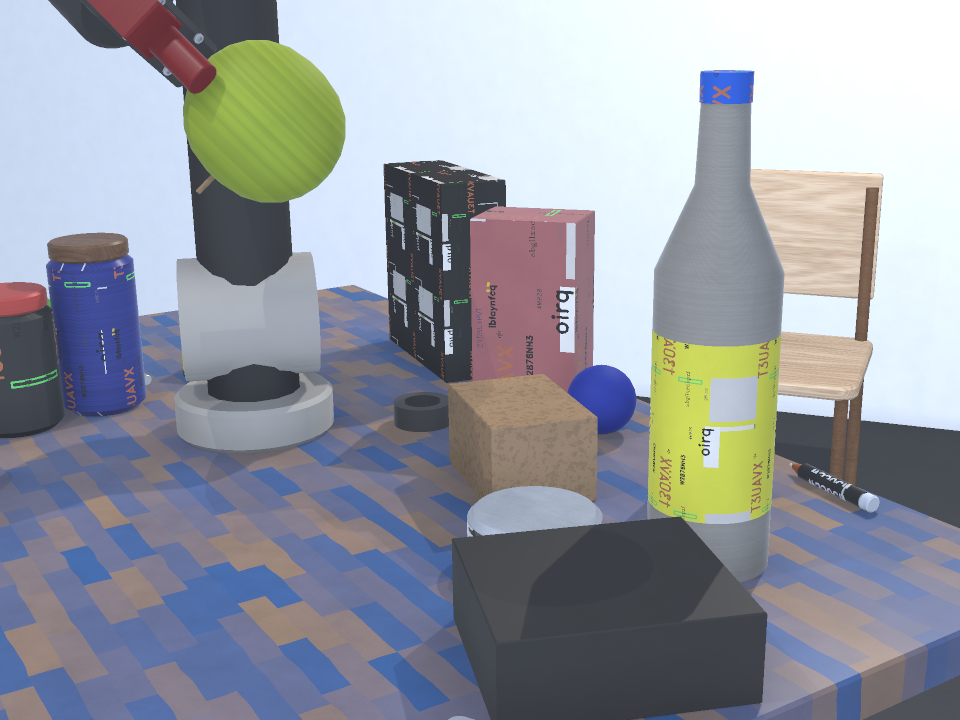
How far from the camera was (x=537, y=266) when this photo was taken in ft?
3.29

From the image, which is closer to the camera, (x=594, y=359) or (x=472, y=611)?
(x=472, y=611)

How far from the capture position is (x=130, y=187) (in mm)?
4484

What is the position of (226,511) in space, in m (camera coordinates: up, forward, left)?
(-0.106, 0.848, 0.178)

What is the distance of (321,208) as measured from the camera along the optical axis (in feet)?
13.78

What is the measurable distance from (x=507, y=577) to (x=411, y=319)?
23.44 inches

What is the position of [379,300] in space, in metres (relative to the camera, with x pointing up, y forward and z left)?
(0.072, 1.450, 0.121)

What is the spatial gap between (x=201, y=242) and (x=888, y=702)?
601 millimetres

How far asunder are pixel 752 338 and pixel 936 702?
177.2cm

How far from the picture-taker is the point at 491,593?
61.5 cm

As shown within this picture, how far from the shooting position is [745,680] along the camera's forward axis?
601mm

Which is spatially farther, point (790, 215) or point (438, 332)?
point (790, 215)

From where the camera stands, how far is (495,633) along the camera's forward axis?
22.68 inches

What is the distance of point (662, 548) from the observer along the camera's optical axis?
2.176 ft

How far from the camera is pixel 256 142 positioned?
0.50 m

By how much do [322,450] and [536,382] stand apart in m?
0.18

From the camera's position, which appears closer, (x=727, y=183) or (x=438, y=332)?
(x=727, y=183)

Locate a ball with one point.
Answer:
(605, 396)
